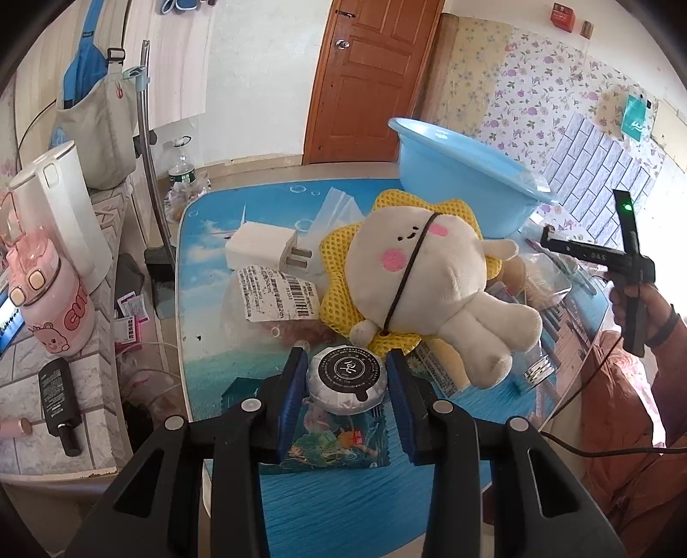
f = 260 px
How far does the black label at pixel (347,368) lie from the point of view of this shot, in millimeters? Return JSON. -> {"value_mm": 114}
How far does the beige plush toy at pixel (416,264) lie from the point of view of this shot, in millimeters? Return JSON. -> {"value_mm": 129}
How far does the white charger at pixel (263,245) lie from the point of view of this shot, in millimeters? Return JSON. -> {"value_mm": 177}
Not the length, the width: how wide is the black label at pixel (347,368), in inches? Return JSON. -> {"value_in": 1.1}
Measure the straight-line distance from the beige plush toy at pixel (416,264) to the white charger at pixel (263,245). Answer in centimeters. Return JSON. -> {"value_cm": 10.5}
